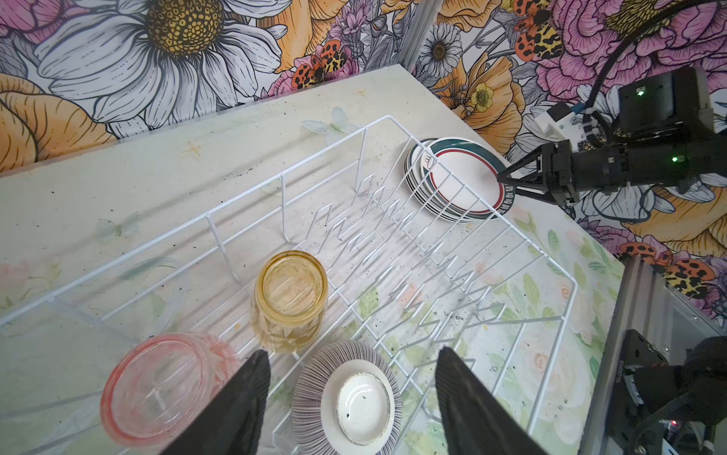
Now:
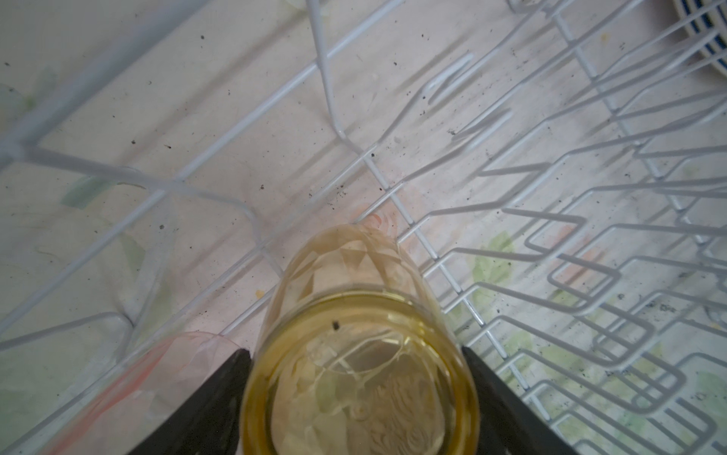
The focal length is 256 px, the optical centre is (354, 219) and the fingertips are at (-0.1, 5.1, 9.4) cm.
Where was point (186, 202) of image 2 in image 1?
[199, 274]
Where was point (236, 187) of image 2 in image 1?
[229, 265]
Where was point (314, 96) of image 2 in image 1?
[275, 224]
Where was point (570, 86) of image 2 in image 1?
[387, 222]
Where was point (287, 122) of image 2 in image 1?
[260, 235]
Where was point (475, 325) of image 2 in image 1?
[366, 335]
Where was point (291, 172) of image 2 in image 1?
[261, 258]
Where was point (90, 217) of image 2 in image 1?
[134, 285]
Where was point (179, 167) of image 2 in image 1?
[197, 256]
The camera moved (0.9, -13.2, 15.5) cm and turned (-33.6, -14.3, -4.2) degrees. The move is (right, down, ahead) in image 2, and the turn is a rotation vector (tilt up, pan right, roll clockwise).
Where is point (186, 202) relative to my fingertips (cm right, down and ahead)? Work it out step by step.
Match in image 1: (199, 274)
Lens distortion: small, but non-square pixels can throw off triangulation
Depth ≈ 17.4 cm
Right of the camera = (x − centre x) × depth / focal length = (186 − 354) × 17.4 / 256 = -11.4 cm
Down from the camera = (y − centre y) × depth / focal length = (202 − 219) × 17.4 / 256 = -1.2 cm
From the fingertips = (right, down, depth) − fingertips = (-11.4, -1.2, 17.4) − (-0.1, 5.1, 9.4) = (-11.3, -6.3, 8.0) cm
Would the fingertips close on that exact spot? no
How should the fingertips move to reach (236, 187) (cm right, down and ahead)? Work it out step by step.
Match in image 1: (229, 265)
Lens distortion: small, but non-square pixels can throw off triangulation
Depth ≈ 17.5 cm
Right of the camera ≈ -8.1 cm
Down from the camera ≈ -2.0 cm
From the fingertips = (right, down, depth) − fingertips = (-8.1, -2.0, 17.5) − (-0.1, 5.1, 9.4) = (-8.0, -7.1, 8.1) cm
Would the fingertips close on that exact spot? no
